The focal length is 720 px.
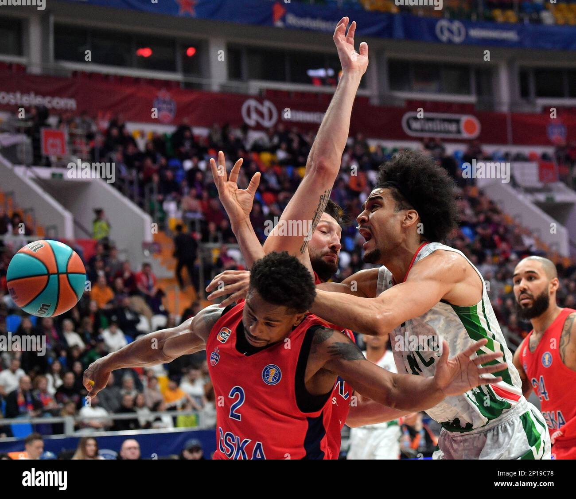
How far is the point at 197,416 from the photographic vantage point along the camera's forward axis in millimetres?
10703

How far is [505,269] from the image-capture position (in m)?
18.7

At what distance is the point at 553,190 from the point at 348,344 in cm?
2292

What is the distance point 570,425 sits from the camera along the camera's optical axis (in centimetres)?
557

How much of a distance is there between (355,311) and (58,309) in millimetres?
2361

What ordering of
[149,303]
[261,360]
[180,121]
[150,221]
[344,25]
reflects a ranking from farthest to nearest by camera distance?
[180,121], [150,221], [149,303], [344,25], [261,360]

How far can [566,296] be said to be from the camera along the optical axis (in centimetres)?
1820

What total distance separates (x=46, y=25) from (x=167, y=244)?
7.91 meters

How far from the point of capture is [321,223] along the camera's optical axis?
13.6ft

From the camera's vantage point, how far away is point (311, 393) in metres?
3.43

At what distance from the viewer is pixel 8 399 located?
32.6 feet

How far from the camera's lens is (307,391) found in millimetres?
3410

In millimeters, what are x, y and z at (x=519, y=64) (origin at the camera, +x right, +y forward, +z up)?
(8517, 26656, 6803)

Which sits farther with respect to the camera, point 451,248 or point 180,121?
point 180,121

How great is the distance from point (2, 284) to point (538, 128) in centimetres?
1880

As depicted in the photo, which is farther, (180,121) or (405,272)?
(180,121)

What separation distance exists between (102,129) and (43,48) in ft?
13.1

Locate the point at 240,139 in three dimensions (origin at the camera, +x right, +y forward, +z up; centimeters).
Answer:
(-132, 2008, 306)

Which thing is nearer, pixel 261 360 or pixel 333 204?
pixel 261 360

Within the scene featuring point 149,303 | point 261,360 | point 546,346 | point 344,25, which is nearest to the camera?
point 261,360

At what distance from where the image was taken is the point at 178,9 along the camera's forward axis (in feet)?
67.4

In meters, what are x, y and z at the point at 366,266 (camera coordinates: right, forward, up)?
(1.83, 16.78, -0.40)
